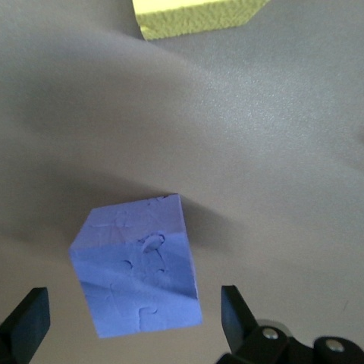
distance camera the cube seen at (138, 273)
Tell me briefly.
Roughly 153 millimetres from the viewpoint.
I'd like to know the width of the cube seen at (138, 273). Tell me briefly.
About 61 millimetres across.
